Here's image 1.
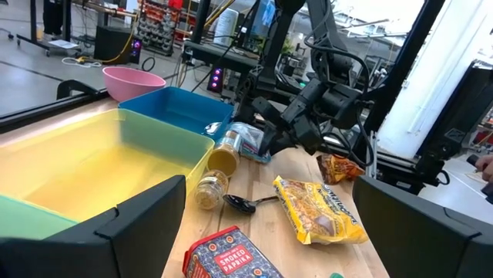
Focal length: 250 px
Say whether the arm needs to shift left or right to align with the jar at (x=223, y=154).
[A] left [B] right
A
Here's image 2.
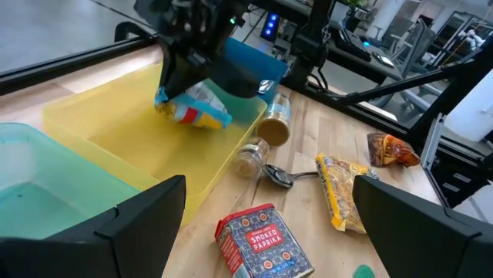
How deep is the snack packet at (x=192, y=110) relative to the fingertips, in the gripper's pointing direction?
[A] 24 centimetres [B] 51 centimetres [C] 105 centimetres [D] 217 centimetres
A
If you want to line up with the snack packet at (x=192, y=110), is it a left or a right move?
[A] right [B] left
B
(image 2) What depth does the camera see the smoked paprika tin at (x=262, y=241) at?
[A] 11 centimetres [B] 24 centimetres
B
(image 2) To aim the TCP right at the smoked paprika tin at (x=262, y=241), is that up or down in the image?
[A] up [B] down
B
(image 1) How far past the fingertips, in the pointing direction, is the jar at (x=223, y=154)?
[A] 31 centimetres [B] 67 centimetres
A
